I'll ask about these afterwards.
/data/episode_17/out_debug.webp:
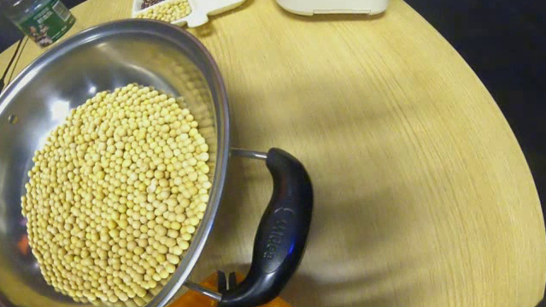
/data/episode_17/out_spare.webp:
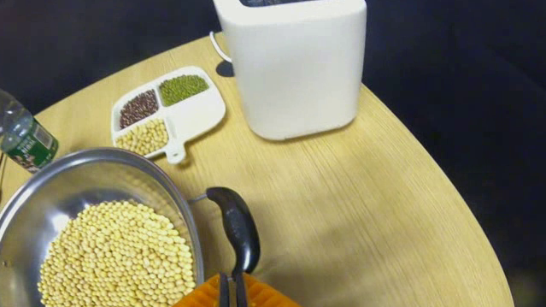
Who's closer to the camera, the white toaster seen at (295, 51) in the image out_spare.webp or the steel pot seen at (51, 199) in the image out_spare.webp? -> The white toaster
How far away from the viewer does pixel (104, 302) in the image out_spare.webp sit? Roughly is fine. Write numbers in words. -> Eighteen centimetres
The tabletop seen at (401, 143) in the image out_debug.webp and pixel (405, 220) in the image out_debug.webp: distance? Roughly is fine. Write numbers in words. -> Six centimetres
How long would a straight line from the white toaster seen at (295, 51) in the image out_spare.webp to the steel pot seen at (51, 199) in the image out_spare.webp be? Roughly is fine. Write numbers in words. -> Thirty-one centimetres
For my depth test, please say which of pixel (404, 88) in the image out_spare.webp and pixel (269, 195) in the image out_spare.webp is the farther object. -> Pixel (404, 88) in the image out_spare.webp
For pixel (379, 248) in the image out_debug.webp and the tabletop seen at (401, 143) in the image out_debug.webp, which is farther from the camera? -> The tabletop seen at (401, 143) in the image out_debug.webp
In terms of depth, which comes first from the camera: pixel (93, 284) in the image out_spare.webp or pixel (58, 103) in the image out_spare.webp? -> Pixel (93, 284) in the image out_spare.webp
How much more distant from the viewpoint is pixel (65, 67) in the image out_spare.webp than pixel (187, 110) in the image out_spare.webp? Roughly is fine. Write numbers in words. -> Twelve centimetres
